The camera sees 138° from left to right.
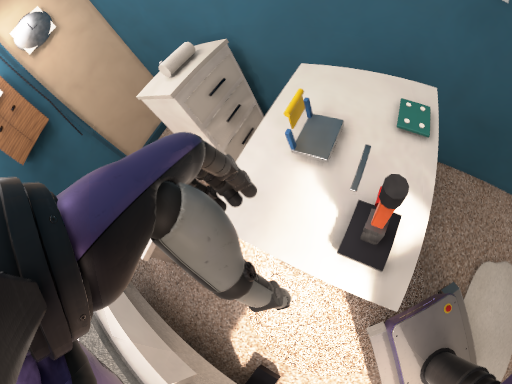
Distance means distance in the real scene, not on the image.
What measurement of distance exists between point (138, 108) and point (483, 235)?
340.1 centimetres

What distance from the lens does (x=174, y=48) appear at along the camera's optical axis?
1483 mm

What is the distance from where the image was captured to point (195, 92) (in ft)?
3.532

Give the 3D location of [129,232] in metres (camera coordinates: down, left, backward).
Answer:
(0.019, 0.060, -0.087)

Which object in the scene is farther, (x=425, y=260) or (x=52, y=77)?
(x=52, y=77)

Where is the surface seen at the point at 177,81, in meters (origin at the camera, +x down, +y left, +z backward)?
(-0.604, 0.429, -1.004)

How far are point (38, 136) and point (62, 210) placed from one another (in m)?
2.129

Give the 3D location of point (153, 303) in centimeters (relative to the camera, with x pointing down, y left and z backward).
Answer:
(92.0, 84.5, -145.1)

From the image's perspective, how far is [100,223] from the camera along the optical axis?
7.4 centimetres

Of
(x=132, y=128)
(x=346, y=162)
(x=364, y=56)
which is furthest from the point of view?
(x=132, y=128)

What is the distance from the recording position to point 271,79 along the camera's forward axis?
1.399 metres

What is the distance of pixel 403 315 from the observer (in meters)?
0.740

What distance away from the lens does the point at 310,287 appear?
1.144 metres

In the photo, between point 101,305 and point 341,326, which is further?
point 341,326

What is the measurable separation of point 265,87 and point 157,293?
1.861m

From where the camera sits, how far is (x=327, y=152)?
48.7 centimetres

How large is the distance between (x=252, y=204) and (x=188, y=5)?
56.41 inches

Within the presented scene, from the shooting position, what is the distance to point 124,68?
175.8 cm

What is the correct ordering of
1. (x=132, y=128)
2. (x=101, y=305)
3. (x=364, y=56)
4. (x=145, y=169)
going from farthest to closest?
(x=132, y=128), (x=364, y=56), (x=145, y=169), (x=101, y=305)

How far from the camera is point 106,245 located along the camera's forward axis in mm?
74

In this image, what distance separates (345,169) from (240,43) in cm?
122.6

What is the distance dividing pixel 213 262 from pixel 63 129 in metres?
2.326

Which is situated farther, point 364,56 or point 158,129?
point 158,129
